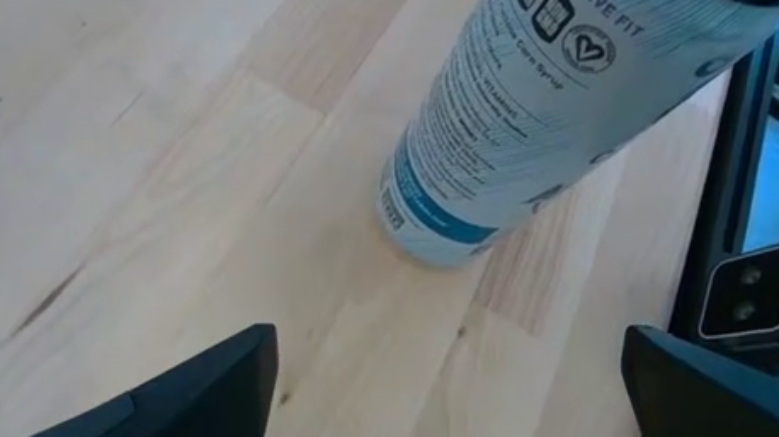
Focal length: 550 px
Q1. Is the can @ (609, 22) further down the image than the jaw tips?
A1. no

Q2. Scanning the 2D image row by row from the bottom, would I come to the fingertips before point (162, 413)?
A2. no

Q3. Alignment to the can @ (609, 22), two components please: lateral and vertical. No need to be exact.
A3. right 0.03 m, then up 0.06 m

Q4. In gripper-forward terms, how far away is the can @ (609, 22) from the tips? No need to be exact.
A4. about 0.02 m

